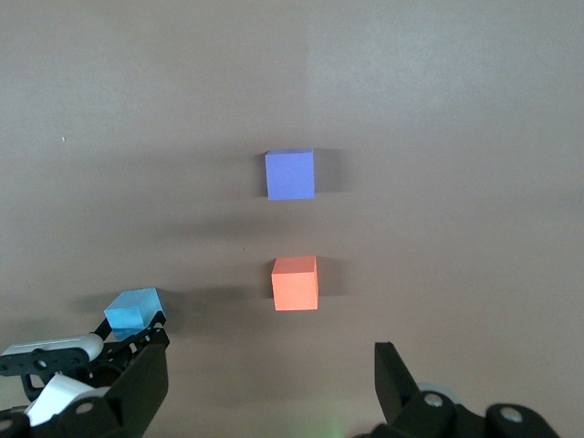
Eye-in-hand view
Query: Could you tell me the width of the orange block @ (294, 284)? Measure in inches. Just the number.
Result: 2.6
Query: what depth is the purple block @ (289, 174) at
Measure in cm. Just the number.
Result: 45.6
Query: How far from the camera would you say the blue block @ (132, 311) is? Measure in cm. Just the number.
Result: 53.4
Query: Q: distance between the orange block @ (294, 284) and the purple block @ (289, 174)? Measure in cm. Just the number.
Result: 15.9
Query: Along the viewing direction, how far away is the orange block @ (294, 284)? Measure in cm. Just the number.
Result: 50.7
